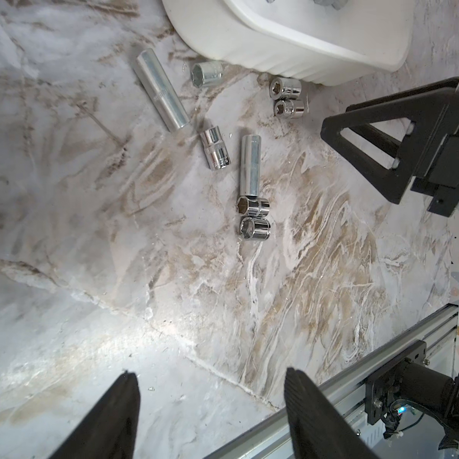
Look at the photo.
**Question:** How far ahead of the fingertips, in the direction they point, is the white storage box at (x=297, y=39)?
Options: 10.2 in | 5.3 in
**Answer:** 5.3 in

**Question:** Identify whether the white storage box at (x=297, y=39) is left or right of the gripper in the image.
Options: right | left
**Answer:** right

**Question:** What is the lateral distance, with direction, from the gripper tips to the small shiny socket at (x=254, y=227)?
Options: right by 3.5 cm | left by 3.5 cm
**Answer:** right by 3.5 cm

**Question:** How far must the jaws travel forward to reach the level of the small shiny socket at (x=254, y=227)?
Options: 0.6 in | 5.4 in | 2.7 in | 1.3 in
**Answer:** 5.4 in

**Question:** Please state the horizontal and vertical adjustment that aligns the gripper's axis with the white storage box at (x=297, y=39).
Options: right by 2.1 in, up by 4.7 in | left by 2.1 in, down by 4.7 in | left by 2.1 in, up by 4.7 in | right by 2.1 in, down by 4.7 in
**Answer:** right by 2.1 in, up by 4.7 in

